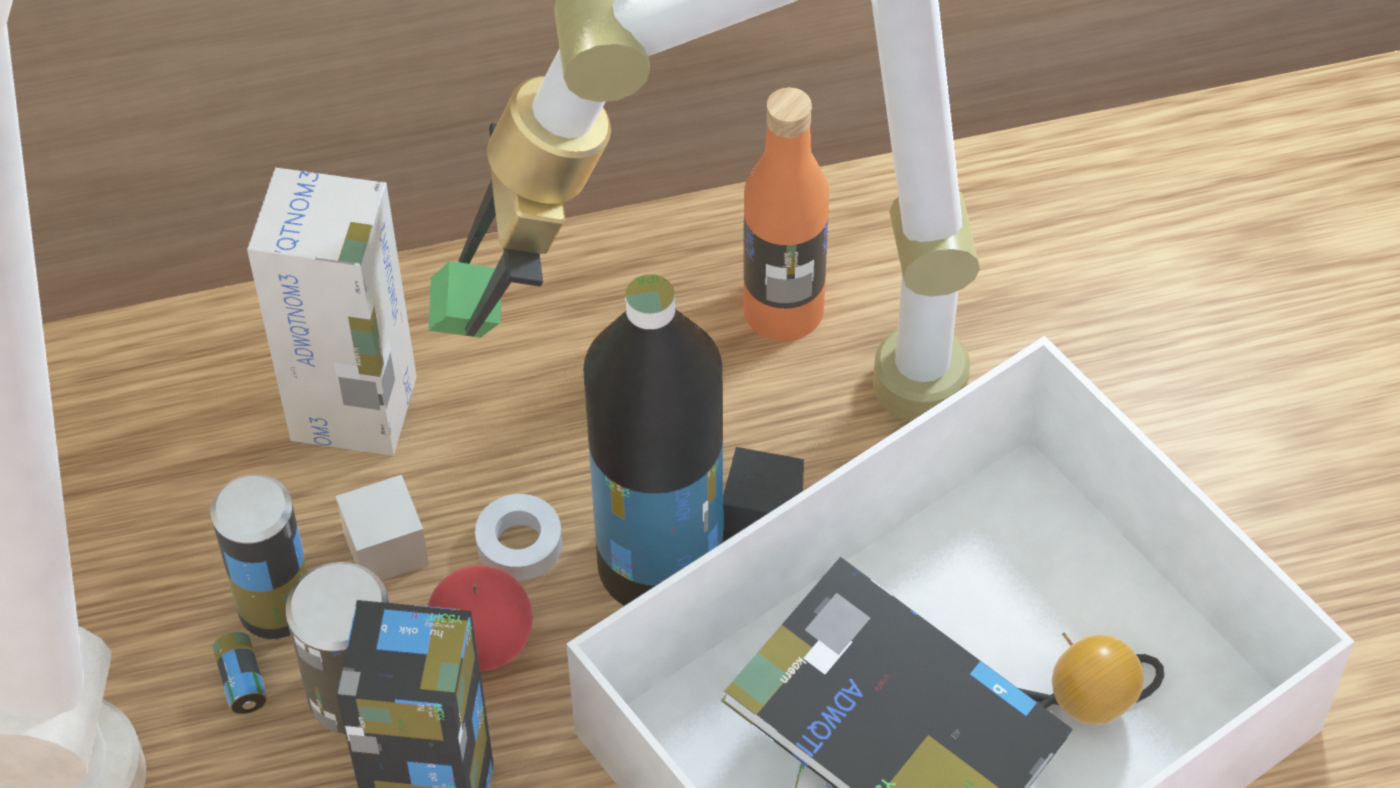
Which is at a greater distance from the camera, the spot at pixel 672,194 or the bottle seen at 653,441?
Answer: The spot at pixel 672,194
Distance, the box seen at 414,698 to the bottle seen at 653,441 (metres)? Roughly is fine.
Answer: 0.2 m
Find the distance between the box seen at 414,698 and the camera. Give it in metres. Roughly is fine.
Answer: 1.7 m
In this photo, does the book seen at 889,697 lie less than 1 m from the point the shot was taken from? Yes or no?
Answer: No
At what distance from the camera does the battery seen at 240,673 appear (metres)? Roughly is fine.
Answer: 1.9 m
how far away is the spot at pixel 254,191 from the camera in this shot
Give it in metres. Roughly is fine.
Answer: 2.2 m
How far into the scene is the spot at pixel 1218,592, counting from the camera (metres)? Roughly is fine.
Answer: 1.9 m
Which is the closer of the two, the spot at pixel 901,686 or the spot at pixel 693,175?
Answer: The spot at pixel 901,686
